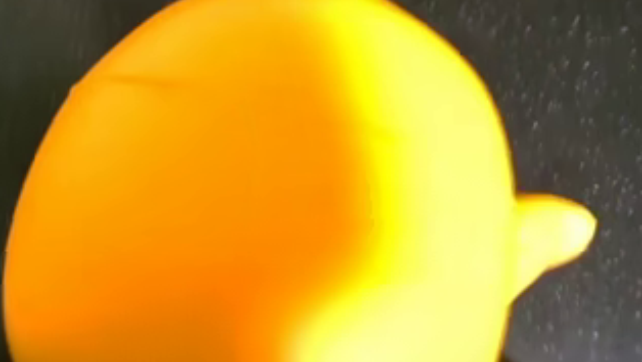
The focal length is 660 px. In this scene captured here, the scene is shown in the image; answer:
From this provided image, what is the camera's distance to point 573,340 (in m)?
0.19

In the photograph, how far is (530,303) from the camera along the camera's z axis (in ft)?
0.63

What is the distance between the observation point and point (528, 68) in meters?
0.21

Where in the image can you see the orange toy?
[262, 242]

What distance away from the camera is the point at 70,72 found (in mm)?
206

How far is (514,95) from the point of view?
204 mm

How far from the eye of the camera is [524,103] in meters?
0.20
